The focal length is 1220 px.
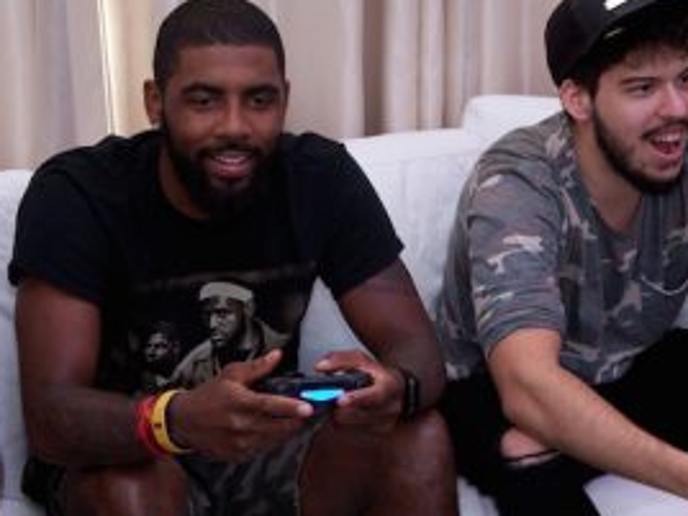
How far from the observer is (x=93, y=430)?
1.52 meters

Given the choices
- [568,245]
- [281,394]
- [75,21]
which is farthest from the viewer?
[75,21]

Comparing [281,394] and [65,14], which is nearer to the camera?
[281,394]

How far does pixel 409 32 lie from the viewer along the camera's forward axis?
253 cm

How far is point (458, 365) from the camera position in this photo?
6.31ft

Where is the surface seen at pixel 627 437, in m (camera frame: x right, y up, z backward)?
(0.37, -0.23, -1.57)

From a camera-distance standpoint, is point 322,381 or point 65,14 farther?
point 65,14

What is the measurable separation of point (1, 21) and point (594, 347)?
4.12ft

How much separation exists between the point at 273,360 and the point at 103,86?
1.11m

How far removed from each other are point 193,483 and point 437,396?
13.8 inches

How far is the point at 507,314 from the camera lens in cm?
166

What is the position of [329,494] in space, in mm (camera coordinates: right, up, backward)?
(-19, -319, -1661)

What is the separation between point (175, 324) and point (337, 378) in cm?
32

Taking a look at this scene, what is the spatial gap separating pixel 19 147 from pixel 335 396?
1.19m

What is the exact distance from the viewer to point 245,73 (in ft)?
5.41

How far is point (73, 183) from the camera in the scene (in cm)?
166

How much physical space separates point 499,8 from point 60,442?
1506mm

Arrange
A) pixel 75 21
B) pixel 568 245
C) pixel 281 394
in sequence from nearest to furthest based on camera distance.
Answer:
pixel 281 394, pixel 568 245, pixel 75 21

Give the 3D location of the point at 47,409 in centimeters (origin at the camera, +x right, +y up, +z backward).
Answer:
(-37, -19, -155)

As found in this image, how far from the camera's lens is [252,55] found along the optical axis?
1654 millimetres

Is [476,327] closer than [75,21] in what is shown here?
Yes

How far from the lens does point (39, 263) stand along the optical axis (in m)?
1.59

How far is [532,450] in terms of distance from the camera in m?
1.71
